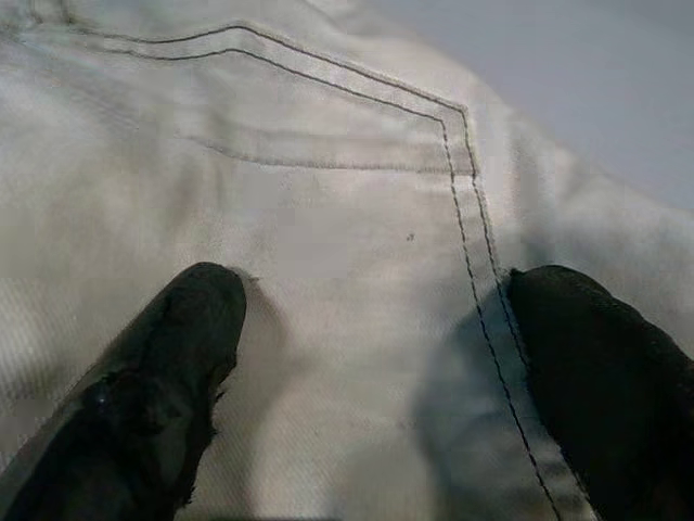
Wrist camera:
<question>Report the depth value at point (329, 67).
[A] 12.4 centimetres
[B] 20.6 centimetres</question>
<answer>A</answer>
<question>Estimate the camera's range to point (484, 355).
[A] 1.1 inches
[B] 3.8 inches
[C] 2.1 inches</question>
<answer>B</answer>
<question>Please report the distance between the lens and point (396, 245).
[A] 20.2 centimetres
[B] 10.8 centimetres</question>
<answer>B</answer>
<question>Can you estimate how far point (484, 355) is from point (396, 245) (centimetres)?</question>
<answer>3.2 centimetres</answer>
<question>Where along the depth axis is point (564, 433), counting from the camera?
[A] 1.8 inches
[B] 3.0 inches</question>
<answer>B</answer>
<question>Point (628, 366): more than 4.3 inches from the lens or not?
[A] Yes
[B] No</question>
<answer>B</answer>
